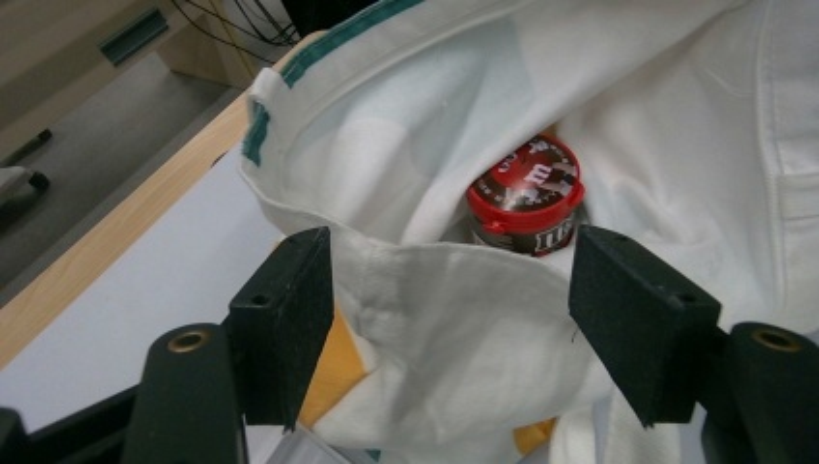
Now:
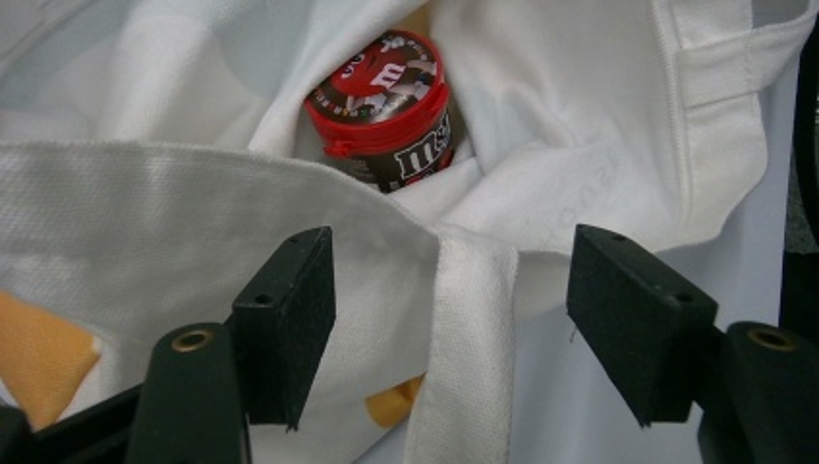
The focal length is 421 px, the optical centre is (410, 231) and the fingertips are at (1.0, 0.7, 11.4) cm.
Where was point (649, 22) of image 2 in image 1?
[755, 150]
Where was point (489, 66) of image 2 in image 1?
[604, 163]
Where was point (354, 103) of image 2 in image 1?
[512, 194]
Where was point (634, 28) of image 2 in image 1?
[741, 151]
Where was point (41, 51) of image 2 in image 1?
[296, 143]
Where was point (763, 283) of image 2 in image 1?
out of view
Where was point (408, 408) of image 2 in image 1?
[542, 441]
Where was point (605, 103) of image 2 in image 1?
[710, 206]
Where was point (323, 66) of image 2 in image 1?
[486, 162]
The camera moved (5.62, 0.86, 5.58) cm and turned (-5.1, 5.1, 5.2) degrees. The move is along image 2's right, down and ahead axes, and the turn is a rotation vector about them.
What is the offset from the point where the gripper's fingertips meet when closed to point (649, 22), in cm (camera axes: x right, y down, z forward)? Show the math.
In image 1: (755, 150)
Lens distortion: small
Corrected for the turn = (755, 150) rotated by (5.1, -5.1, -5.2) degrees = (694, 89)
Shift in y = 89 − 22 = 67 px
Pixels from centre = 89 − 231 = -142 px
Depth = (focal length × move down − pixels from centre × move ahead) / shift = (421 × 0.86 − (-142) × 5.58) / 67 = (362.06 − (-792.36)) / 67 = 1154.42 / 67 = 17.2 cm
Right of the camera ≈ 9.9 cm
Down from the camera ≈ -8.7 cm
Offset = (right, down, depth) − fingertips = (9.9, -8.7, 17.2) − (1.0, 0.7, 11.4) = (8.9, -9.4, 5.8) cm
Between the fingers? no
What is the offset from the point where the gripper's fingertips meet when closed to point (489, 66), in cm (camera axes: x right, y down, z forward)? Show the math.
In image 1: (604, 163)
Lens distortion: small
Corrected for the turn = (604, 163) rotated by (5.1, -5.1, -5.2) degrees = (555, 112)
Shift in x = 555 − 489 = 66 px
Pixels from centre = 555 − 410 = 145 px
Depth = (focal length × move right − pixels from centre × move ahead) / shift = (421 × 5.62 − 145 × 5.58) / 66 = (2366.02 − 809.1) / 66 = 1556.92 / 66 = 23.6 cm
Right of the camera = (x − centre x) × depth / focal length = (489 − 410) × 23.6 / 421 = 4.4 cm
Down from the camera = (y − centre y) × depth / focal length = (66 − 231) × 23.6 / 421 = -9.2 cm
Offset = (right, down, depth) − fingertips = (4.4, -9.2, 23.6) − (1.0, 0.7, 11.4) = (3.4, -9.9, 12.2) cm
Between the fingers? no
